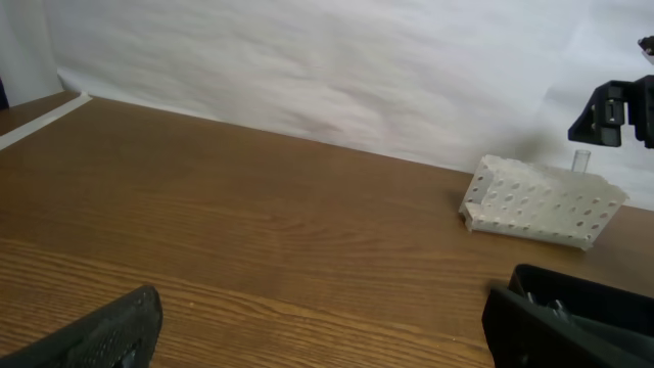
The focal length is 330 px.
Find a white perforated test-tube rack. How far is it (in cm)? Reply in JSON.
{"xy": [532, 200], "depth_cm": 43.9}
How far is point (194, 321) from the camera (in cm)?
27.5
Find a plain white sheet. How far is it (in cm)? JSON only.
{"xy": [434, 82], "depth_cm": 56.2}
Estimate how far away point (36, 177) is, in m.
0.407
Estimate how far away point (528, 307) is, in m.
0.081
